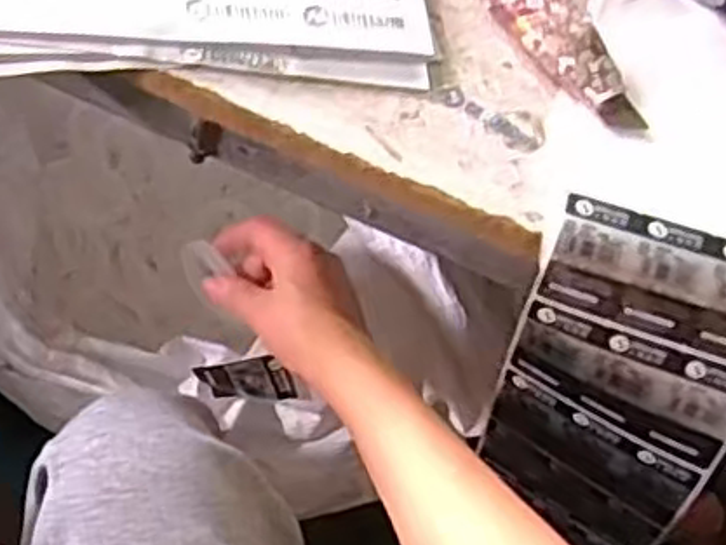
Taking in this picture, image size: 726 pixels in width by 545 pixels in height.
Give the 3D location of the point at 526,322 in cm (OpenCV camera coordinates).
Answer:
(7.5, 2.4, 50.7)

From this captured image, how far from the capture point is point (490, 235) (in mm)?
491

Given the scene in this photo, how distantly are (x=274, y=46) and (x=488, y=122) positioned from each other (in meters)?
0.112

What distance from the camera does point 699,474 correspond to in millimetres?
517

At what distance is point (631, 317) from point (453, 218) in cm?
8.9

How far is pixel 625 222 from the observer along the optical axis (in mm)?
493

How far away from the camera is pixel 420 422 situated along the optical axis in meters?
0.485

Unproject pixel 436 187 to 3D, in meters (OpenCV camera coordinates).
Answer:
(0.032, -0.040, 0.485)

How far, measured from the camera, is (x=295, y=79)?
49.2 centimetres

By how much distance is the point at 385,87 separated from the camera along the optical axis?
0.501m

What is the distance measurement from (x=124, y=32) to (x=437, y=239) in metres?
0.184

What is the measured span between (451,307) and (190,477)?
20.1cm

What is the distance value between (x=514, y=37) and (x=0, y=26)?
26.1cm

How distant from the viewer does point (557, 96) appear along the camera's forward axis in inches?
20.74

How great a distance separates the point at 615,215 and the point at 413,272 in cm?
12.9

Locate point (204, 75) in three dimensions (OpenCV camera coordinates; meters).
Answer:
(-0.077, -0.096, 0.477)

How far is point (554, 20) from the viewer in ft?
1.730

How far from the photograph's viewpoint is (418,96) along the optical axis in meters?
0.505
